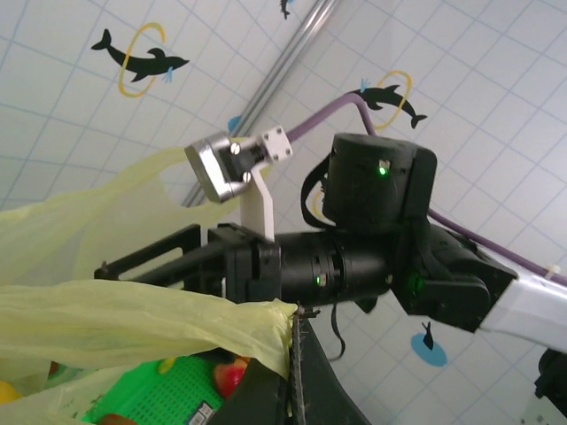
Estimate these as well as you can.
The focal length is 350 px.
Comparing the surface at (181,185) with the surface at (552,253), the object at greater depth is the surface at (181,185).
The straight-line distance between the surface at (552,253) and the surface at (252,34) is 741 mm.
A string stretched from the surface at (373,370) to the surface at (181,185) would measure 638 mm.
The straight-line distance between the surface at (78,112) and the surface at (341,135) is 481 mm.
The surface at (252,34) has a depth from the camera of 719 mm.
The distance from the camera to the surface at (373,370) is 786 mm.
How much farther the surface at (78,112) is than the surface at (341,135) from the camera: 298 mm.
